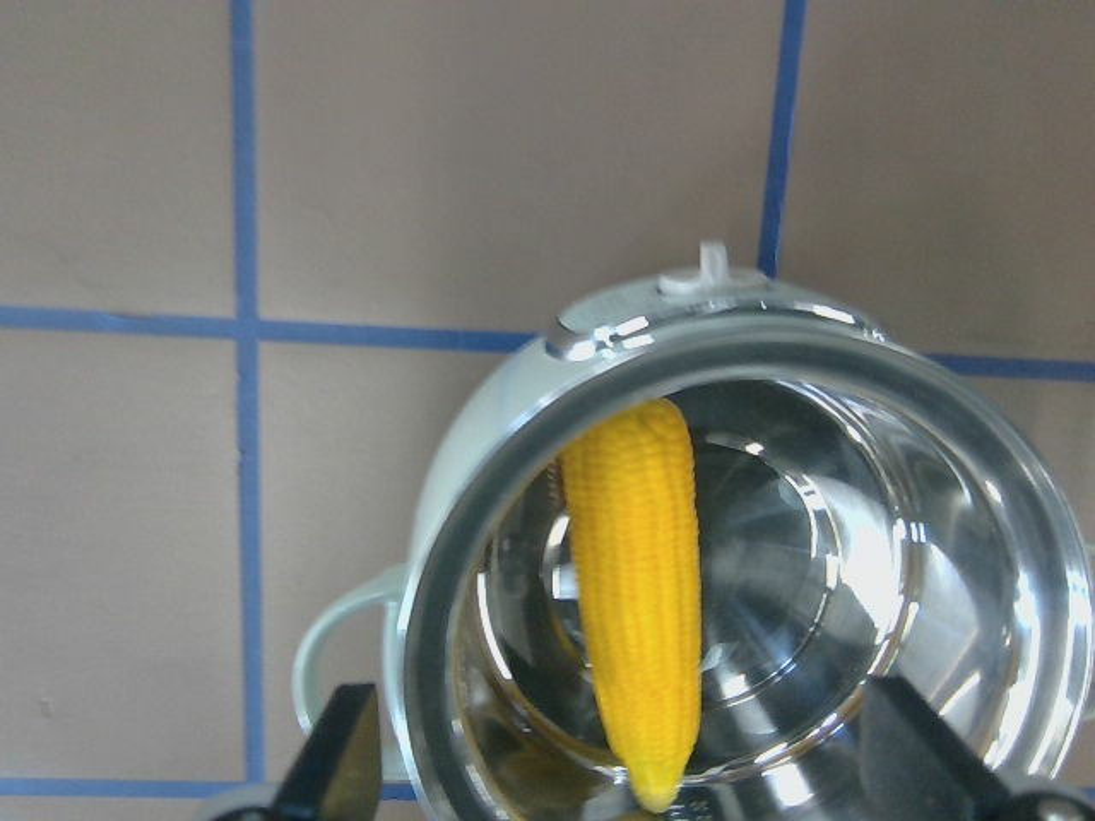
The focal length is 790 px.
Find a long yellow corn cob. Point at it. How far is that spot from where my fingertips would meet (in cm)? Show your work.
Where the fingertips would meet: pixel (613, 697), depth ≈ 16.0 cm
Long yellow corn cob: pixel (628, 474), depth ≈ 29.2 cm
Forward = object depth − fingertip depth = 29.2 − 16.0 = 13.2 cm
Right of the fingertips ≈ 1.5 cm
Down from the fingertips ≈ -3.4 cm
Total distance = √(forward² + right² + down²) = √(13.2² + 1.5² + (-3.4)²) = 13.7 cm
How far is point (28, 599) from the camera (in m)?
0.38
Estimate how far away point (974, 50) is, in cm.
35.8
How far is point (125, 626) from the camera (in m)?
0.39
